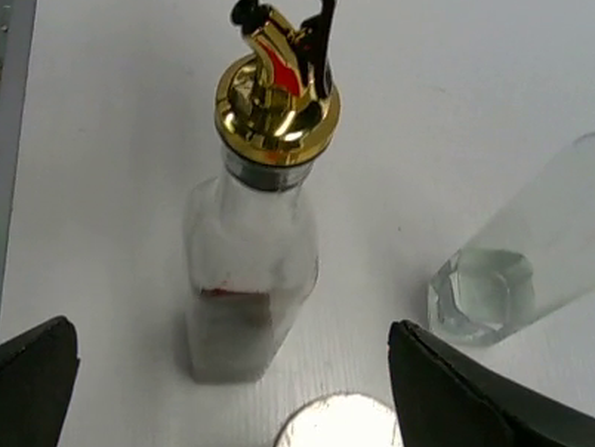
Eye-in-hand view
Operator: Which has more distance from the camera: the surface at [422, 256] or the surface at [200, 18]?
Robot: That's the surface at [200, 18].
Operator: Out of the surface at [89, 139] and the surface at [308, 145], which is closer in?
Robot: That's the surface at [308, 145].
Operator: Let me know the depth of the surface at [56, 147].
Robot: Maybe 44.5 centimeters.
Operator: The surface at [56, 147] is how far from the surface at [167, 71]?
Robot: 11.4 centimeters
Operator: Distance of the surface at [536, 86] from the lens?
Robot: About 55.2 centimeters.
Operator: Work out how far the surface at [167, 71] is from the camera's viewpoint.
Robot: About 49.3 centimeters from the camera.
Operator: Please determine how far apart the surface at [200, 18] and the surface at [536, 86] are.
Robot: Somewhere around 31.0 centimeters.
